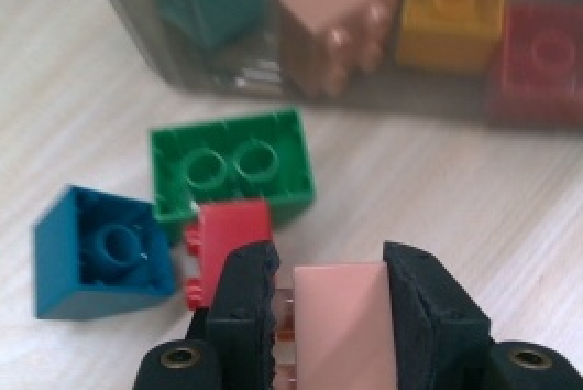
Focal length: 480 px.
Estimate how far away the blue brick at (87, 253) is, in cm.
14.5
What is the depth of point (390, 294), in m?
0.099
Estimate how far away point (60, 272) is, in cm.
13.5
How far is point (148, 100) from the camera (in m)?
0.184
